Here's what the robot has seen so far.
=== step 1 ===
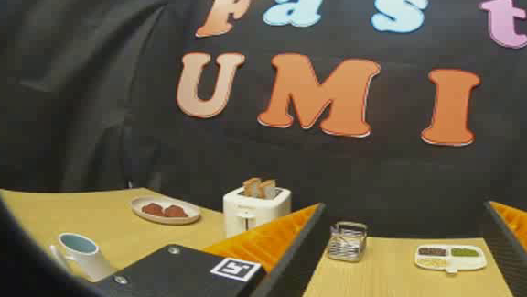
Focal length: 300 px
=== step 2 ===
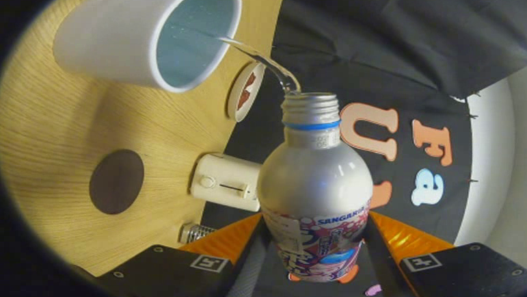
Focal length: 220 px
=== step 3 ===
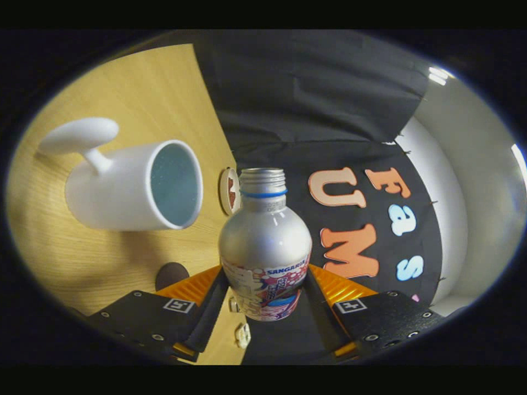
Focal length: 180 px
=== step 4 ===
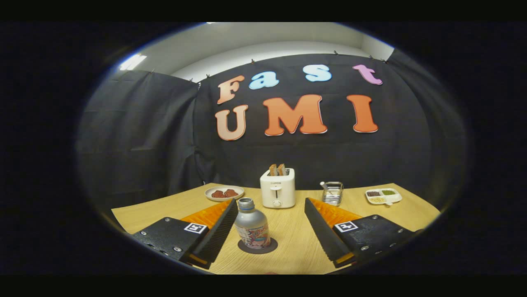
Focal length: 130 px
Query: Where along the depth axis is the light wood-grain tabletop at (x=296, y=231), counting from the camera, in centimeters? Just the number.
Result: 32.4
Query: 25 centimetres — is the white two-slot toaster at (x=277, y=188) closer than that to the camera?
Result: No
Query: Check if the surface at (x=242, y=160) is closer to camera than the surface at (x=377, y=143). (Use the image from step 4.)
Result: No
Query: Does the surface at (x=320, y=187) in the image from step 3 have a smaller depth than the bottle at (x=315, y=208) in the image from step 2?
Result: No
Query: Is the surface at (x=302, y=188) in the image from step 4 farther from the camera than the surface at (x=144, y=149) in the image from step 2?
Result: Yes
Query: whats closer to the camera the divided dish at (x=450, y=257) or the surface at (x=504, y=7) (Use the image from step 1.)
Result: divided dish at (x=450, y=257)
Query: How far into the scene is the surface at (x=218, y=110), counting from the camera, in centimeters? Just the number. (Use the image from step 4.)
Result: 91.6
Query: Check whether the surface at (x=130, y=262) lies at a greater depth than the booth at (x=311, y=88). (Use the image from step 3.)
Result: No
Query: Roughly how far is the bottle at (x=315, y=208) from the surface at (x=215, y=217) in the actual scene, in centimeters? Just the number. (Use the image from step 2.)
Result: 75.3
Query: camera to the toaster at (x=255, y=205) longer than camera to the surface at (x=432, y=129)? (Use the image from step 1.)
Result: No
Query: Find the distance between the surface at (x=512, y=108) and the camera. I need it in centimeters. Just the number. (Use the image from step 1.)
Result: 67.1
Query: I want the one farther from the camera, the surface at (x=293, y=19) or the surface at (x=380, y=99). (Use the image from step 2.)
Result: surface at (x=380, y=99)
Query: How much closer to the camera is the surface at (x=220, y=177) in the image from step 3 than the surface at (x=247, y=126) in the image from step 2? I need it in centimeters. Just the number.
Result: 23.8
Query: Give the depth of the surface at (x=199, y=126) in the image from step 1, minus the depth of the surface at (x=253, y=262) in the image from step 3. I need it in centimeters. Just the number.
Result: 96.6
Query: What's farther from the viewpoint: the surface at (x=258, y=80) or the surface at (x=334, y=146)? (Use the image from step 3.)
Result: surface at (x=334, y=146)
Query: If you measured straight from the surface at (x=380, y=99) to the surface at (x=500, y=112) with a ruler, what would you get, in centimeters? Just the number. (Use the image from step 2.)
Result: 144.6
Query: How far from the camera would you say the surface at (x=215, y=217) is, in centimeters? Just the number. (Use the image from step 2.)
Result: 77.6
